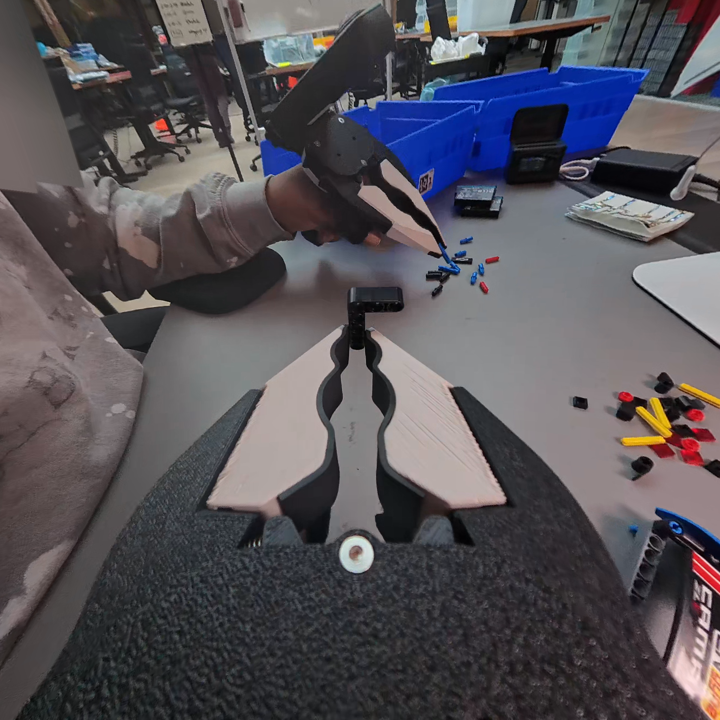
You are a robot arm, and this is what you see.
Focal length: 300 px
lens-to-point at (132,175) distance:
344 cm
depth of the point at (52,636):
16 cm
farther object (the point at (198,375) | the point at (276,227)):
the point at (276,227)
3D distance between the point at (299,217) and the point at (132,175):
446 cm
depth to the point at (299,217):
33 cm
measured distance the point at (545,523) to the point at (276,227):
37 cm
